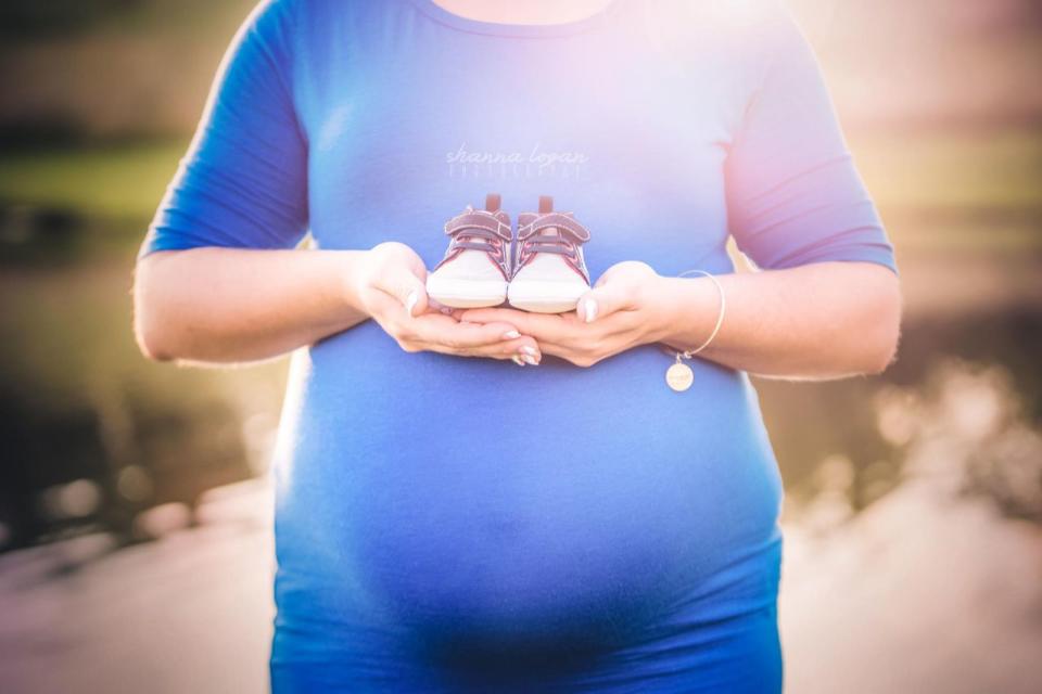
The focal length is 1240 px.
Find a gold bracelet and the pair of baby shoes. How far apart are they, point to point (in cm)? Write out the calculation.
Gold bracelet: pixel (678, 367), depth ~ 97.4 cm
Pair of baby shoes: pixel (511, 260), depth ~ 93.7 cm
Difference in the image plane ~ 15.3 cm
Depth difference = 97.4 - 93.7 = 3.7 cm
Distance = sqrt(difference in the image plane**2 + depth difference**2) = sqrt(15.3**2 + 3.7**2) = 15.7 cm
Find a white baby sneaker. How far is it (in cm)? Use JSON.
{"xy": [548, 261], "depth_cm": 89.8}
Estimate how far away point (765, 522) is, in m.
0.99
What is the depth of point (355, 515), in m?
0.95
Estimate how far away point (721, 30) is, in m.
0.98
